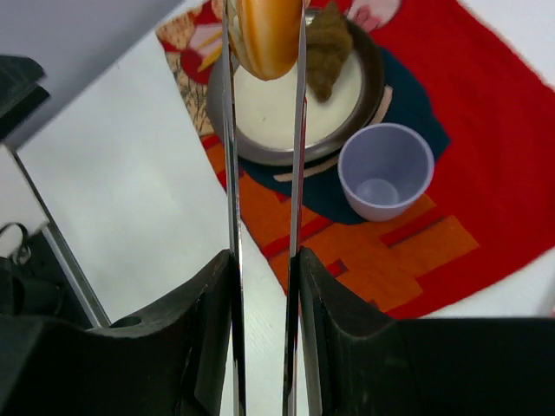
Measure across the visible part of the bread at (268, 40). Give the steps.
True size: about 3.2 cm
Endpoints: (230, 40), (297, 40)
Size in pixels = 297 - 230 = 67 px
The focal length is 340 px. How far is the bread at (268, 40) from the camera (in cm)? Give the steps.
Depth = focal length * true size / size in pixels = 340 * 3.2 / 67 = 16.2 cm
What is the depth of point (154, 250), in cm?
43.7
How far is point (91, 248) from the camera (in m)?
0.459
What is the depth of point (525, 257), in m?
0.341
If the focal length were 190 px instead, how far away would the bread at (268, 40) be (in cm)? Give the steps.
Depth = focal length * true size / size in pixels = 190 * 3.2 / 67 = 9.1 cm
